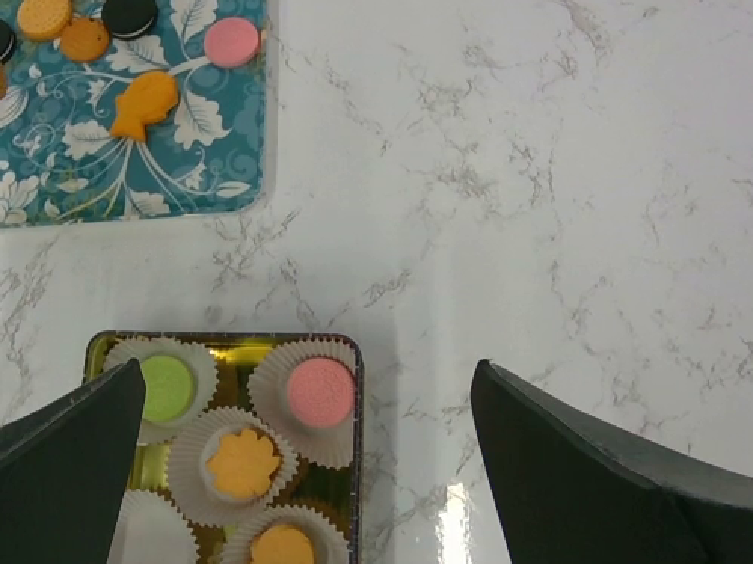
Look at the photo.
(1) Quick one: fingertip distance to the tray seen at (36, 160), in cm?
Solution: Close to 40.4 centimetres.
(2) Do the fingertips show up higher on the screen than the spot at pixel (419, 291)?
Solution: No.
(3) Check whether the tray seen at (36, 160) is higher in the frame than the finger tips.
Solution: Yes.
